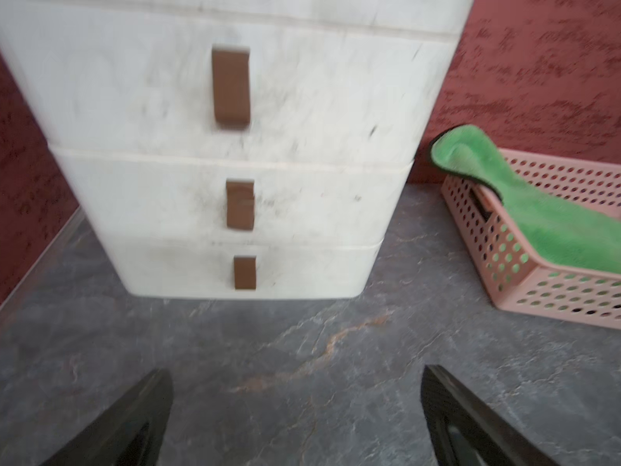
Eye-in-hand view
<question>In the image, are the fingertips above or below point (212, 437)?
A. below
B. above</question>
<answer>B</answer>
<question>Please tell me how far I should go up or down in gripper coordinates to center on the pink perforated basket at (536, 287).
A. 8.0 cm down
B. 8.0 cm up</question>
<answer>A</answer>
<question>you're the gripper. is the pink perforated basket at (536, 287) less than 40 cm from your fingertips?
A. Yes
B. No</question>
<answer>A</answer>
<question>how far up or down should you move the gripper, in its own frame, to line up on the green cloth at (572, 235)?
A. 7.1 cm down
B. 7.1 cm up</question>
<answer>A</answer>
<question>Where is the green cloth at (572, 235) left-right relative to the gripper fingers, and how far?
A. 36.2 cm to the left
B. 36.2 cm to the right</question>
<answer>B</answer>
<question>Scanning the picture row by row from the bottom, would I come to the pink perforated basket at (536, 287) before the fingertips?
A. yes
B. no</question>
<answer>B</answer>
